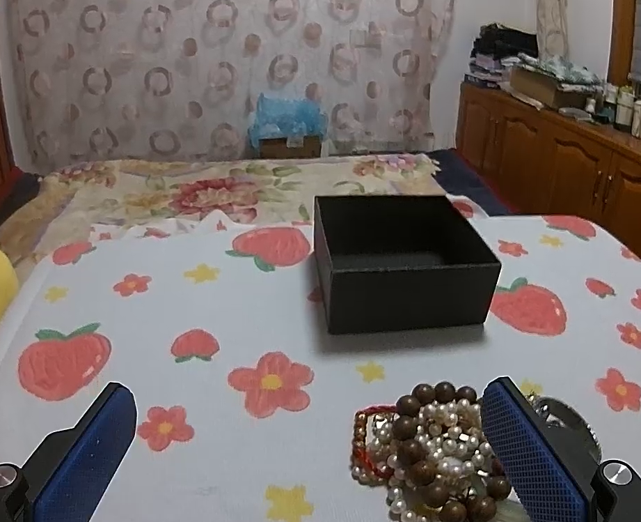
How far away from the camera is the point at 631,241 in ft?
3.953

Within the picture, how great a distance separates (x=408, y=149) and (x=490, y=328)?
6.758 feet

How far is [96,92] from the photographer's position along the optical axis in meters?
1.818

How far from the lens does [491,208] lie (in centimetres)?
119.7

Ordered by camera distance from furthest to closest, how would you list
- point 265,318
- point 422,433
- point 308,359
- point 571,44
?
point 571,44
point 265,318
point 308,359
point 422,433

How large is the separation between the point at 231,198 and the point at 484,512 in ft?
3.756

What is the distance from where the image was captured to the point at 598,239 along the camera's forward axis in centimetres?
46.1

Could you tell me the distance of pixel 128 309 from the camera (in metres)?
0.329

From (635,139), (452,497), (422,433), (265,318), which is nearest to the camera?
(452,497)

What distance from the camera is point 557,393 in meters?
0.260

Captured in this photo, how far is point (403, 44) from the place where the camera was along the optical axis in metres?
1.998

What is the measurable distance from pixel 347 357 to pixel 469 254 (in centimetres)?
13.9

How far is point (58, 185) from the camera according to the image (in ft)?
3.752

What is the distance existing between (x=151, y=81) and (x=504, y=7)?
77.42 inches

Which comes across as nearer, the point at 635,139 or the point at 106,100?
the point at 635,139

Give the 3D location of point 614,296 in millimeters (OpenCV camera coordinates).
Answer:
(297, 35, 358)

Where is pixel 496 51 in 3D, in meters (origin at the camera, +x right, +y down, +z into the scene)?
(0.922, -1.089, 1.907)

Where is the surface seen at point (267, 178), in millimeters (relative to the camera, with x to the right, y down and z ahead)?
(-168, -264, 1344)

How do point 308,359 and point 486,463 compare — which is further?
point 308,359

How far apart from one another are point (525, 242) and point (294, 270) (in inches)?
10.42

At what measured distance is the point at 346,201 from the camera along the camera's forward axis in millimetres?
390

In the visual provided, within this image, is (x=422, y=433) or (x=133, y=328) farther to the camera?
(x=133, y=328)

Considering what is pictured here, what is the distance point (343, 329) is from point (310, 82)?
78.96 inches
